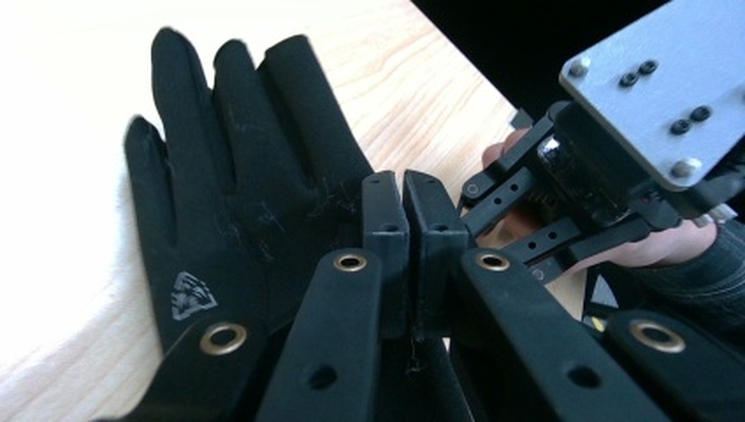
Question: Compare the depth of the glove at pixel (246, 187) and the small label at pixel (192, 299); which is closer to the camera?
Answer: The small label.

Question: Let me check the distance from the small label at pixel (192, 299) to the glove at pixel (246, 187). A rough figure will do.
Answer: 0.06 metres.

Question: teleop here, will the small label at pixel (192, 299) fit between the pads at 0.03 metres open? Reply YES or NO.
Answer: YES.

